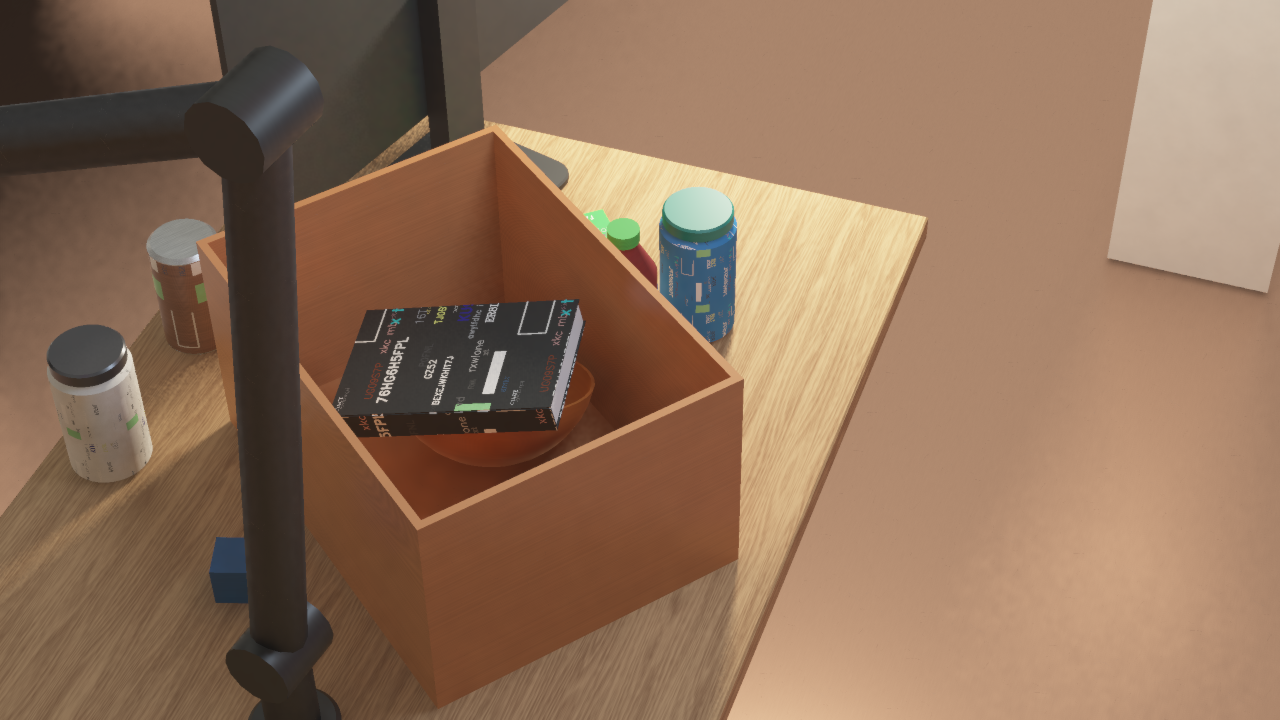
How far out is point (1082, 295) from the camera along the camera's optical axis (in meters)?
3.417

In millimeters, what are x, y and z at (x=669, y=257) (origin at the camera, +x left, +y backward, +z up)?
(-28, -2093, 96)

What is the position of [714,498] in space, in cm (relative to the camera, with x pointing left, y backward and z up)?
(-6.3, -188.8, -11.7)

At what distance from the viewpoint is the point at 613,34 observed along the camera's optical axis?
12.859 feet

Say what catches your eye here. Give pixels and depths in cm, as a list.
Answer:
- book (461, 369): 191.7 cm

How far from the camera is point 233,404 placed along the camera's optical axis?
2056 millimetres

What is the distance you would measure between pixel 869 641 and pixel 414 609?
125.2 cm

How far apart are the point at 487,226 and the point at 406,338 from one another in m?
0.197

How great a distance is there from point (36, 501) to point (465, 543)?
497 millimetres

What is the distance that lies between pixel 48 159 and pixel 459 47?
82.0 cm

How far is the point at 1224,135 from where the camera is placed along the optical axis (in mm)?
3250

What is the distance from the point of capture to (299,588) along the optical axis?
1.659 meters

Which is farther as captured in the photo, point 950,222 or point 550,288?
point 950,222

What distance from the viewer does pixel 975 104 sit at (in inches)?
148.20

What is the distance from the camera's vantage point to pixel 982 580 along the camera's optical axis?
300.8 cm

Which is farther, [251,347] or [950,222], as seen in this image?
[950,222]

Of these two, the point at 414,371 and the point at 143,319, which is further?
the point at 143,319

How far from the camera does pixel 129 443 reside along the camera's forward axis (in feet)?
6.595
